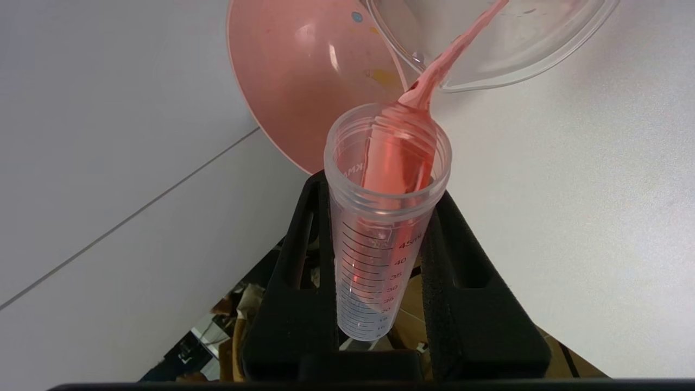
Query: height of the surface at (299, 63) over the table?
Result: 3.6 centimeters
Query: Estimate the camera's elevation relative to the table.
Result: 22.6 centimeters
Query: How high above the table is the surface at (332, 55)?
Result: 1.9 centimeters
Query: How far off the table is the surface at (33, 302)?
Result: 28.8 centimeters
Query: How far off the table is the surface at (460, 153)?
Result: 0.0 centimeters
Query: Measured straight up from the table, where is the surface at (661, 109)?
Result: 0.0 centimeters
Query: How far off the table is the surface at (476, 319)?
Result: 18.8 centimeters
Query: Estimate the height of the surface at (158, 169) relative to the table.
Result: 13.8 centimeters
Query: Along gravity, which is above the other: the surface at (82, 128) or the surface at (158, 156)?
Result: the surface at (82, 128)
